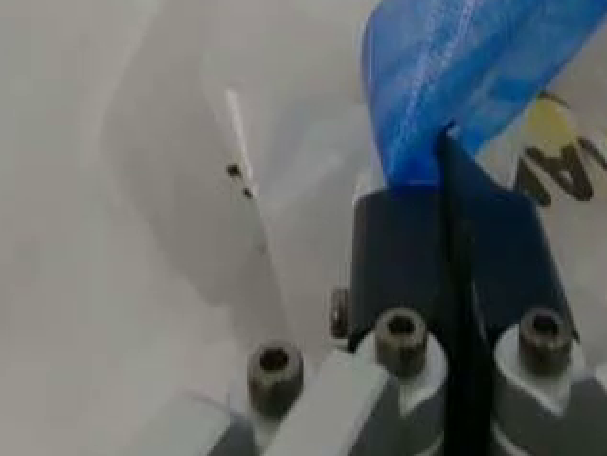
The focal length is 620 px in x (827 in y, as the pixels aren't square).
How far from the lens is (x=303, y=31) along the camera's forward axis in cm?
29.2

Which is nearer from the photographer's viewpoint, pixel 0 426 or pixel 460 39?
pixel 460 39

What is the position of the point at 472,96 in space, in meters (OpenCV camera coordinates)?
(0.035, -0.020, 0.124)

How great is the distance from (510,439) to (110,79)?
26.3 centimetres

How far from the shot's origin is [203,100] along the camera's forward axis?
327 millimetres

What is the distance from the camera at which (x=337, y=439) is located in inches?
2.79

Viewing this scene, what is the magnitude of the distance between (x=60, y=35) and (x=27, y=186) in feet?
0.224

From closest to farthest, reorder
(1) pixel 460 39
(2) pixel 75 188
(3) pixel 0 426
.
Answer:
(1) pixel 460 39 → (2) pixel 75 188 → (3) pixel 0 426

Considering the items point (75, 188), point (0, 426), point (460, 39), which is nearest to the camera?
point (460, 39)

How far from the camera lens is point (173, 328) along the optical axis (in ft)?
1.351

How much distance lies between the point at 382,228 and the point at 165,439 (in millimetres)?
49

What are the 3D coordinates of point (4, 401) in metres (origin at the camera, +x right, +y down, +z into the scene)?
(-0.178, 0.077, 0.402)

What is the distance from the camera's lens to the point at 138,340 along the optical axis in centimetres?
40.8

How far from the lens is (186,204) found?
1.180ft

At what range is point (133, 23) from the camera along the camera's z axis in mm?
294

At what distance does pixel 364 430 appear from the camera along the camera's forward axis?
73mm

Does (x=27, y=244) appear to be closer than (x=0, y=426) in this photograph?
Yes

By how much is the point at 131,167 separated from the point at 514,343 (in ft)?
0.921

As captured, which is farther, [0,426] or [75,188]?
[0,426]

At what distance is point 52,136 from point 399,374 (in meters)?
0.270

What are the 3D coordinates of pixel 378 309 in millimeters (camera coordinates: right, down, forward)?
(12, 9, 94)

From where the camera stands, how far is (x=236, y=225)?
377mm

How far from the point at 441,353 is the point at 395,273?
1.6 centimetres
